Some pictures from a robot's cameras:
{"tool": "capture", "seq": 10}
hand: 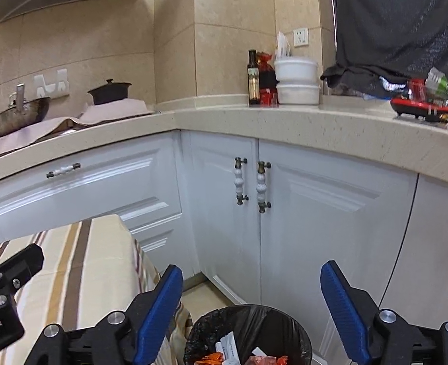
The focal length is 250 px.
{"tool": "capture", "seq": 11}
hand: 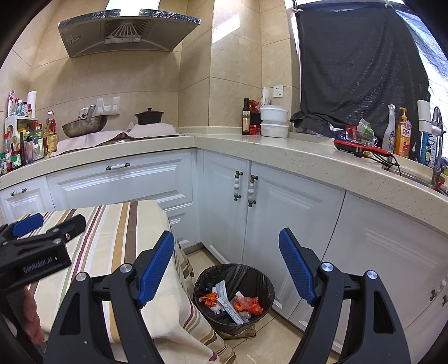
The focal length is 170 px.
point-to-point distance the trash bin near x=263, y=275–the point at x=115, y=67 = 159 centimeters
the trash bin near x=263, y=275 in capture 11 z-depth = 56 centimeters
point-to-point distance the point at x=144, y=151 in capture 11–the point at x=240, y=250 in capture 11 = 64 centimeters
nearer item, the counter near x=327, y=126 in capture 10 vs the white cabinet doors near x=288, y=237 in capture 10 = the counter
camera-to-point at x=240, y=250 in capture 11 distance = 76 centimeters
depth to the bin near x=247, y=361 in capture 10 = 46 centimeters
